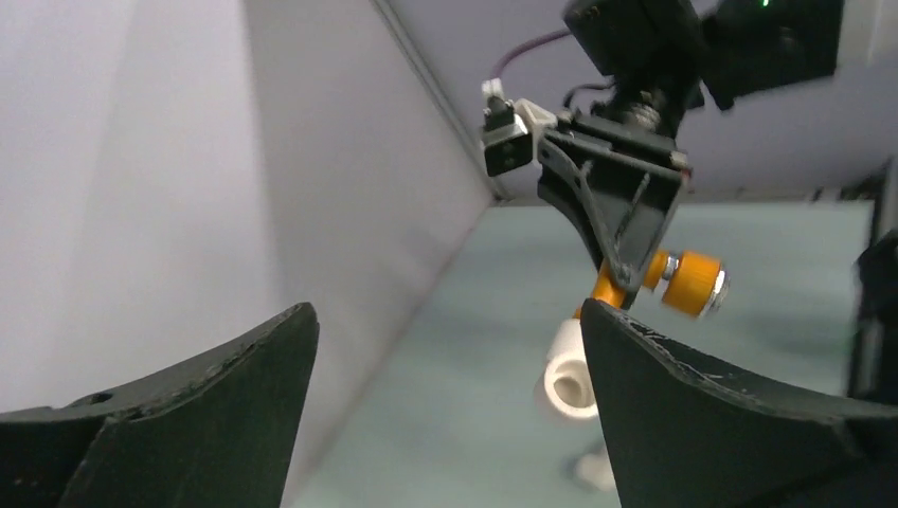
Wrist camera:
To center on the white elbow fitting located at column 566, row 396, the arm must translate right.
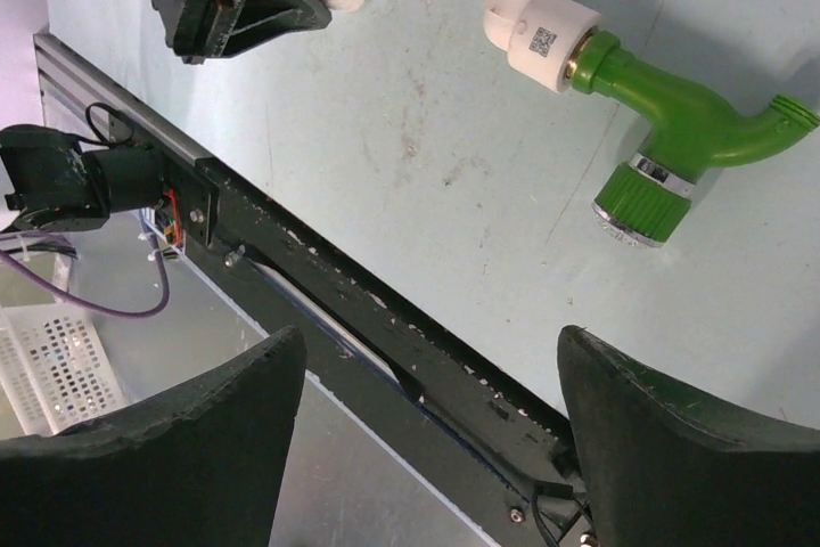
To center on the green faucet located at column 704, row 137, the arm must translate right.
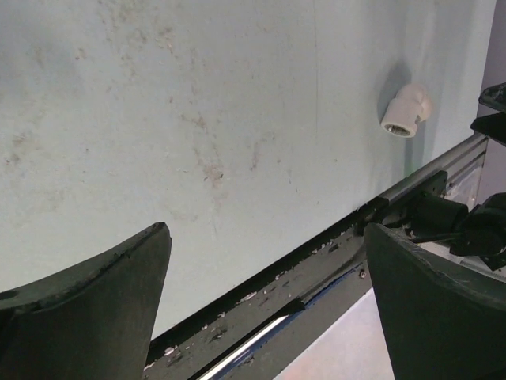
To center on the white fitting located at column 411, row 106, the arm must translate right.
